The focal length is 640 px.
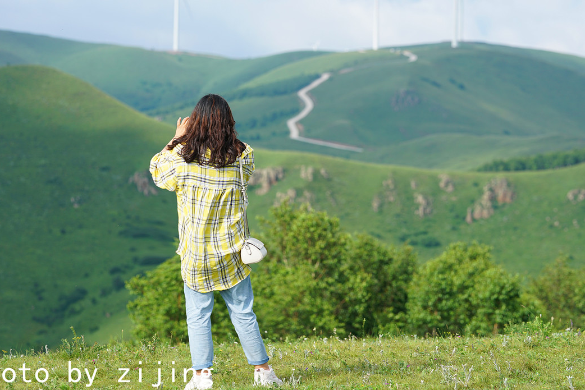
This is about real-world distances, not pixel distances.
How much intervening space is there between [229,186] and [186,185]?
20.4 inches

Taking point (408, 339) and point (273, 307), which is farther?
point (273, 307)

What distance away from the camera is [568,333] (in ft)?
35.9

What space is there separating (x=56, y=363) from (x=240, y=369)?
2.81 m

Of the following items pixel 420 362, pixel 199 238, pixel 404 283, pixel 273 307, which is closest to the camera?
pixel 199 238

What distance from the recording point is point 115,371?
9.10 meters

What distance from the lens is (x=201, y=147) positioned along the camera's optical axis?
766cm

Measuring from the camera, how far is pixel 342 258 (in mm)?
59136

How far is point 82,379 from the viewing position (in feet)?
28.4

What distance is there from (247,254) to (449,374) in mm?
3022

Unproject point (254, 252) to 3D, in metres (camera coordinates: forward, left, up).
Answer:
(7.61, 0.45, -0.68)

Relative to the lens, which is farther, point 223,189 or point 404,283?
point 404,283

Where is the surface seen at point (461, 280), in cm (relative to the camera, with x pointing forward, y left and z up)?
(5480, -1467, -746)

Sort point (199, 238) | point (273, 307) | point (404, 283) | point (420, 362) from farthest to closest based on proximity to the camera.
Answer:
point (404, 283), point (273, 307), point (420, 362), point (199, 238)

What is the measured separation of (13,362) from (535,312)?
163 feet

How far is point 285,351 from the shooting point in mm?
10598

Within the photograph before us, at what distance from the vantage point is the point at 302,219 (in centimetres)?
5815

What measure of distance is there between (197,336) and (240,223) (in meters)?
1.50

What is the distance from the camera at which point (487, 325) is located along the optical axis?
161 ft

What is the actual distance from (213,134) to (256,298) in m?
43.0

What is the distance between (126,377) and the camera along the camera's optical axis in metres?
8.83

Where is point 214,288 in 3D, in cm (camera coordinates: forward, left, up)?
(766, 92, -111)

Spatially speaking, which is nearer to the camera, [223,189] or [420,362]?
[223,189]
